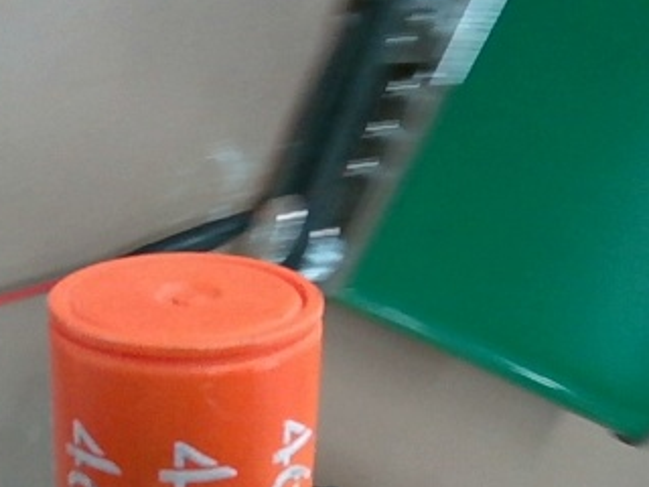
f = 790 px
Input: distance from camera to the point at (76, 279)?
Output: 133 mm
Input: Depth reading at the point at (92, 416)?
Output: 116 mm
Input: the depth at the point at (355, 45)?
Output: 272 mm
